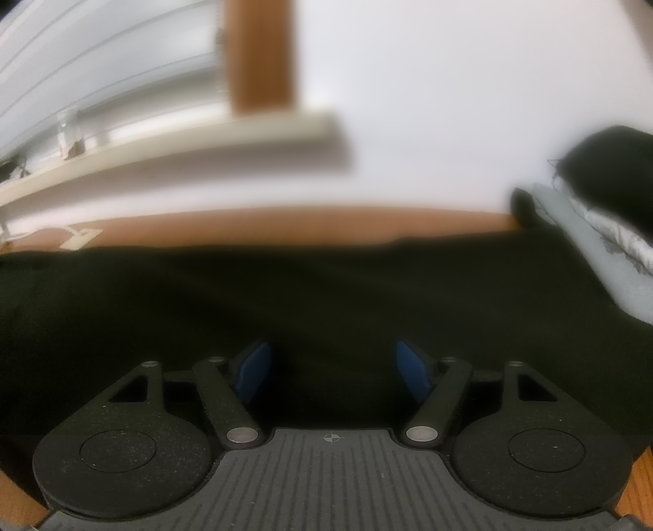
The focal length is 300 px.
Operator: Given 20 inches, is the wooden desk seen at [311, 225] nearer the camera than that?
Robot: Yep.
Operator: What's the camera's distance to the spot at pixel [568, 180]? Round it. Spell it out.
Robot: Ten inches.
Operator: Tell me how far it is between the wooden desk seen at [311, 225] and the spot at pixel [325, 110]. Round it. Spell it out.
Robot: Five inches.
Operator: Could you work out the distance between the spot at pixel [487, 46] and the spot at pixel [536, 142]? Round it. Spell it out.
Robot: Five inches.
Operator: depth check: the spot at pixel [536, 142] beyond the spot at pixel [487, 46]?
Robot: Yep.
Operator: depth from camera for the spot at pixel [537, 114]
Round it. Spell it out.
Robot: Ten inches.
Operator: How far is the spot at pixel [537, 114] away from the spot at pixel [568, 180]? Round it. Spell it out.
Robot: Three inches.
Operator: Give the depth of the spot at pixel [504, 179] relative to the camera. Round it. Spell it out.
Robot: Twelve inches.
